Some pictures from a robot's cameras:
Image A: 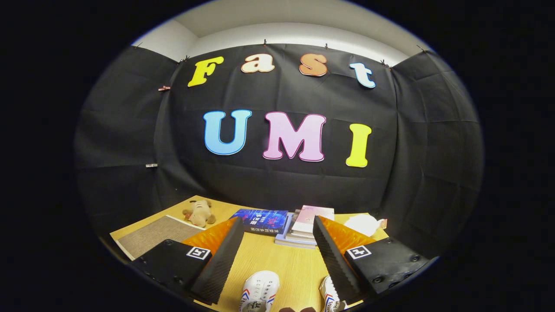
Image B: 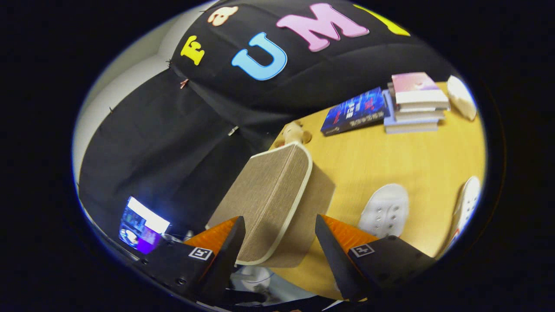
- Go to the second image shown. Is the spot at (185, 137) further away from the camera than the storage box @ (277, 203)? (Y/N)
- Y
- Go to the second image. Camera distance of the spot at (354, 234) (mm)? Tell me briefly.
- It's 89 mm away.
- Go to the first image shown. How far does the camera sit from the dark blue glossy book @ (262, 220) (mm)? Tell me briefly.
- Depth: 566 mm.
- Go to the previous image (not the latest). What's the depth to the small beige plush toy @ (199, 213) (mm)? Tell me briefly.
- It's roughly 552 mm from the lens.
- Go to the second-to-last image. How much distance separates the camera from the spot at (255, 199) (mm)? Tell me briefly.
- 890 mm from the camera.
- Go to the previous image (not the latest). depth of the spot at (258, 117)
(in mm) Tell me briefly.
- Roughly 828 mm.
